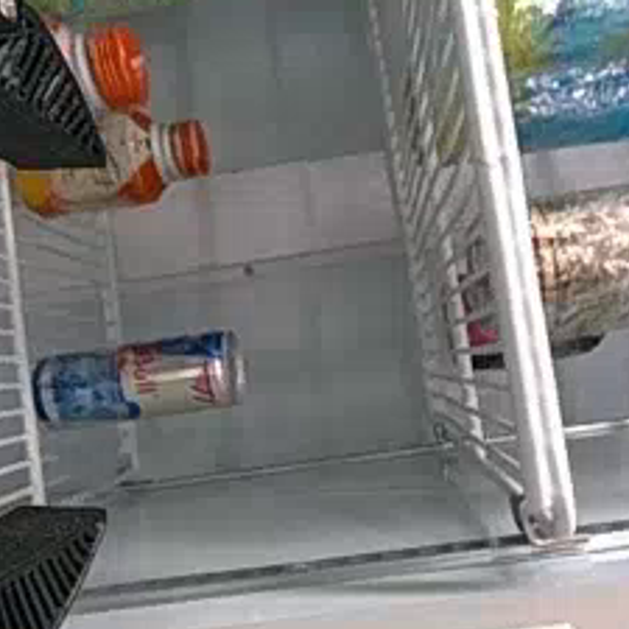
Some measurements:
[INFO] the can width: 1.9 in
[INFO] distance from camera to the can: 15.4 in
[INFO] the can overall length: 5.3 in
